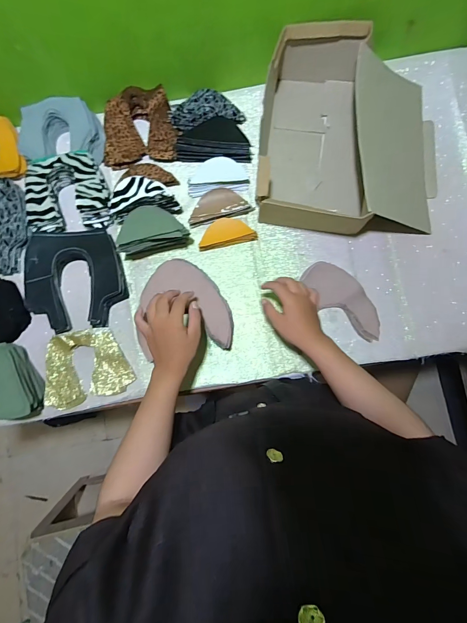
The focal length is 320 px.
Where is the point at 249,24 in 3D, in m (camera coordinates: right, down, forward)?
(0.028, -0.502, 0.561)

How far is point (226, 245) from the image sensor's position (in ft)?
2.07

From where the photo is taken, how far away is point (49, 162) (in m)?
0.61

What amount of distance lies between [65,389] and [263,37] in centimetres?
73.8

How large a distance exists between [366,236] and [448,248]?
155mm

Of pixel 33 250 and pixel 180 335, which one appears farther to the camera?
pixel 33 250

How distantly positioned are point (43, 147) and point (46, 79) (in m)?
0.12

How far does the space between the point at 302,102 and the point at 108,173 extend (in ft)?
1.39

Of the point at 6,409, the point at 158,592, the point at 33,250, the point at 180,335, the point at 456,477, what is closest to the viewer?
the point at 158,592

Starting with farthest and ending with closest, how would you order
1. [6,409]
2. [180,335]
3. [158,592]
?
[6,409], [180,335], [158,592]

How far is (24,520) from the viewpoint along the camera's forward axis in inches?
48.08

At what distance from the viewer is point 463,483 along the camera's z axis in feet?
0.75

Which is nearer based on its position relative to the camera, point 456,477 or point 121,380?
point 456,477

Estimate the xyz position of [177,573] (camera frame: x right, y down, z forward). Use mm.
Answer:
(-35, 166, 198)

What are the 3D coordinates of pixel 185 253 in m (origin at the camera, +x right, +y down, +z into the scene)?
(-0.094, -0.115, 0.628)

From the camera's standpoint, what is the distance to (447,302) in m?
0.60

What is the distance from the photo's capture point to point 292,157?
648 mm

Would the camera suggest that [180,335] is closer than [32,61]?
Yes

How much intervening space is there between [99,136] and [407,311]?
702 millimetres

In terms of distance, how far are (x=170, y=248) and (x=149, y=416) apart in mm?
328

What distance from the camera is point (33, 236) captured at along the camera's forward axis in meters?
0.60

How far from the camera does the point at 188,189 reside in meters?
0.65

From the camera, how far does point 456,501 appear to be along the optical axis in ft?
0.73
